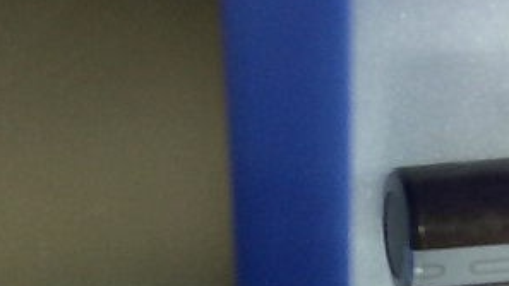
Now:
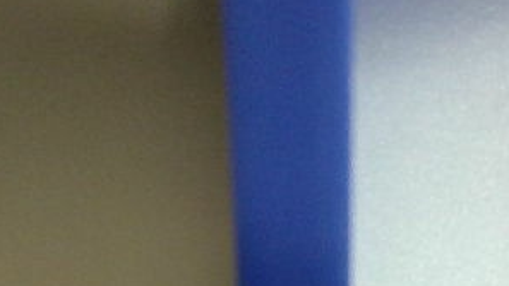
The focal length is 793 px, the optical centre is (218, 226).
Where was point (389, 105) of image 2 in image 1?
[452, 3]
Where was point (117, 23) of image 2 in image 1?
out of view
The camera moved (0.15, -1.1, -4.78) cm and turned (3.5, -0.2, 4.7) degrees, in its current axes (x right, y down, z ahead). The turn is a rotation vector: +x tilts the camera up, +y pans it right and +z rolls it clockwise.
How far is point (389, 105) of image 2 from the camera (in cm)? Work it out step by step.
Same point in image 1: (452, 3)
Lens distortion: small
Without the rotation = (452, 3) rotated by (-3.5, 0.2, -4.7) degrees = (434, 36)
Parallax in y = 36 - 105 = -69 px
Pixels from centre = 36 - 226 = -190 px
Depth = (focal length * move down - pixels from centre * move ahead) / parallax = (793 * (-1.1) - (-190) * (-4.78)) / (-69) = (-872.3 - 908.2) / (-69) = -1780.5 / (-69) = 25.8 cm
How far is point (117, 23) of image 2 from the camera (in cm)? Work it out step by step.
Same point in image 1: out of view, so can't triangulate
Depth ≈ 25.2 cm
